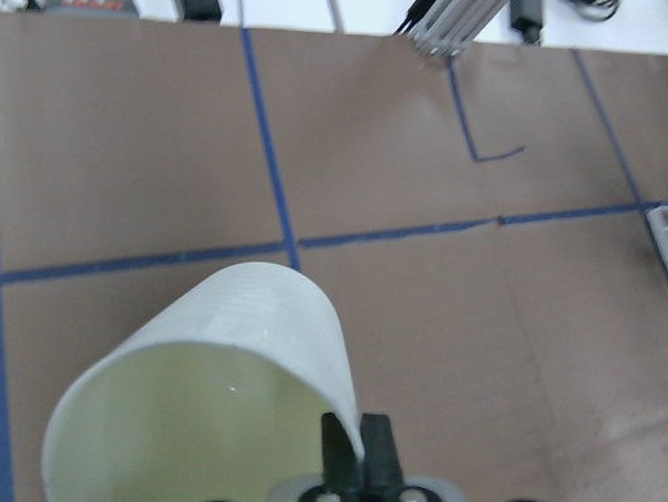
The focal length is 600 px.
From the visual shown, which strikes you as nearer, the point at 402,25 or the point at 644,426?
the point at 644,426

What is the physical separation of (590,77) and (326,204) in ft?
1.585

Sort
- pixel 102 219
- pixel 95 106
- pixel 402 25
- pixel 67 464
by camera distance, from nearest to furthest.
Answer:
pixel 67 464 < pixel 102 219 < pixel 95 106 < pixel 402 25

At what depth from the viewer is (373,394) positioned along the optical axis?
0.525 m

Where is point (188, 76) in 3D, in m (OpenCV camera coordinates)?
(-0.139, -0.167, 0.564)

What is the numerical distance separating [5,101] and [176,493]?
0.430 metres

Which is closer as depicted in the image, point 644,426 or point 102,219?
point 102,219

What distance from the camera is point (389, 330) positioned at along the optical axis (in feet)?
1.819

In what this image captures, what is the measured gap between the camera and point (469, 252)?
0.628 m

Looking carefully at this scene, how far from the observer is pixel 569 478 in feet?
1.897

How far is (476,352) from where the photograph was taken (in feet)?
1.923

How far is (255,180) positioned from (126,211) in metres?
0.121

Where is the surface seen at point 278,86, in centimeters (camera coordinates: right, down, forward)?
(-5.7, -16.8, 60.5)

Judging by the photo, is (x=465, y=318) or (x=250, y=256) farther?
(x=465, y=318)

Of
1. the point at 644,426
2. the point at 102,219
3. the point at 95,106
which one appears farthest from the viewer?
the point at 644,426

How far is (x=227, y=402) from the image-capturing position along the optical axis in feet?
0.679

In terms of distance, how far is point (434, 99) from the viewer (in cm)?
68.9

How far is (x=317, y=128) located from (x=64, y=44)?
24.6 cm

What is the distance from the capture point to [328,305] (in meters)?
0.205

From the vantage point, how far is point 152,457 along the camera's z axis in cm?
17.4

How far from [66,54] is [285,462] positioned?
0.466 metres

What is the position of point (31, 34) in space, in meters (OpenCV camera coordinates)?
(-0.266, -0.191, 0.512)

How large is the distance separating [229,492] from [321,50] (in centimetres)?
54.9
